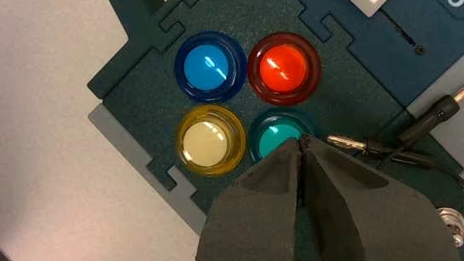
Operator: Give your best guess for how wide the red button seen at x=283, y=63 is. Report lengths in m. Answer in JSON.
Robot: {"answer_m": 0.021}
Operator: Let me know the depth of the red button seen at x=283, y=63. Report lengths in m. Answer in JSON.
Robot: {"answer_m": 0.156}
